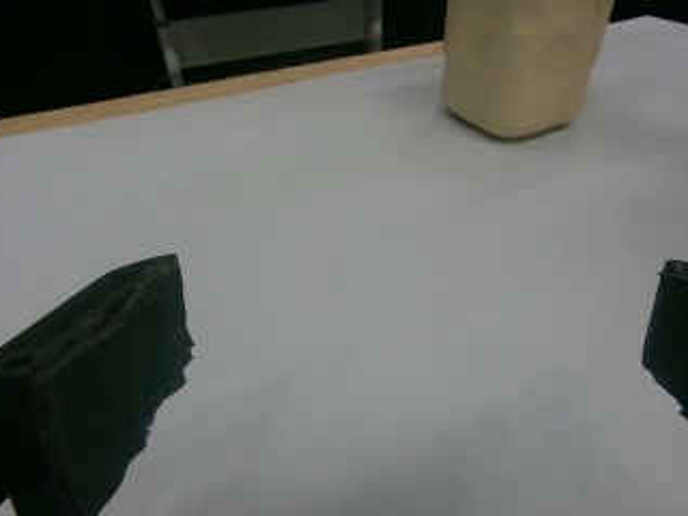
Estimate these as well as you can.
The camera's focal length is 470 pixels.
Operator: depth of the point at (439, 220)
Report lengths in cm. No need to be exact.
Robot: 25 cm
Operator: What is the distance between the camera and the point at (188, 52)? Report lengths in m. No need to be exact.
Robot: 1.57 m
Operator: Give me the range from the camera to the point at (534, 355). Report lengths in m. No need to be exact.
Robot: 0.18 m
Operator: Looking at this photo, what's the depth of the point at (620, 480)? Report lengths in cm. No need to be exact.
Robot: 14 cm
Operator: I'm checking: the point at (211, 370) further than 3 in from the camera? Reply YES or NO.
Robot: YES
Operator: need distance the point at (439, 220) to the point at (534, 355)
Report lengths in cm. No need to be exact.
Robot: 9 cm
